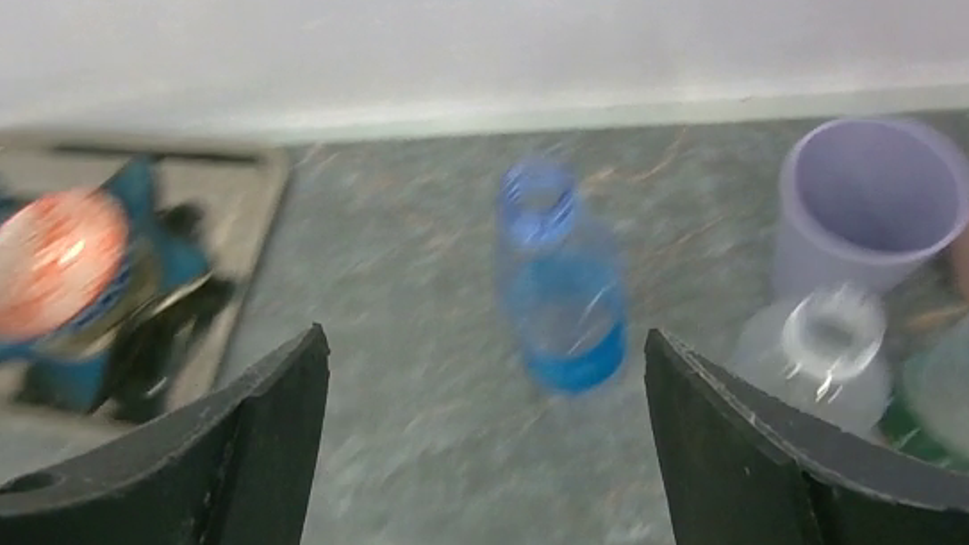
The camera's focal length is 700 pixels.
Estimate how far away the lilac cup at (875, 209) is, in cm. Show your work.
Actual span ≈ 9.1 cm
Edges: (875, 120), (875, 290)
Apparent span = 290 - 120 = 170 px
Depth = focal length × actual span / apparent span = 700 × 9.1 / 170 = 37.5 cm
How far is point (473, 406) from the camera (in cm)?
46.6
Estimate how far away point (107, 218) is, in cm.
51.4
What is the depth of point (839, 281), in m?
0.366
